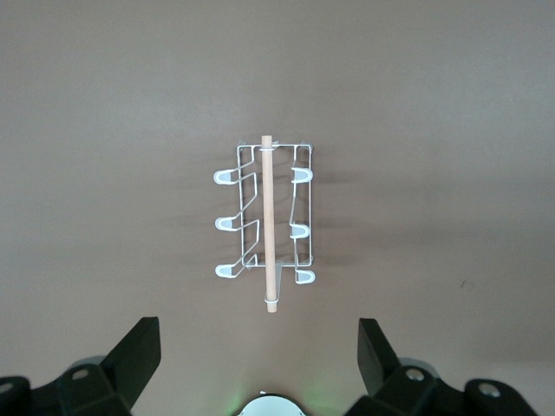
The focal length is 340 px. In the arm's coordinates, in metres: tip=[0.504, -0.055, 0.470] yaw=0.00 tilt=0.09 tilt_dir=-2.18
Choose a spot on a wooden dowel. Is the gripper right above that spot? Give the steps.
Wooden dowel: pixel (266, 139)
Going straight down, the gripper lands at: (287, 204)
Offset right in the picture ≈ -0.021 m
Offset up in the picture ≈ 0.111 m
Picture right, in the arm's axes = (cos(yaw), sin(yaw)) = (cos(0.00), sin(0.00)) = (1.000, 0.000)
Picture up, in the arm's axes = (-sin(yaw), cos(yaw)) = (0.000, 1.000)
Move = offset right × picture right + offset up × picture up = -0.021 × (1.000, 0.000) + 0.111 × (0.000, 1.000) = (-0.021, 0.111) m
Target = tip + move = (0.504, -0.055) + (-0.021, 0.111) = (0.483, 0.056) m
Distance to move = √((-0.021)² + 0.111²) = 0.113 m
Lined up (within 0.02 m)? 0.113 ≥ 0.02, so no
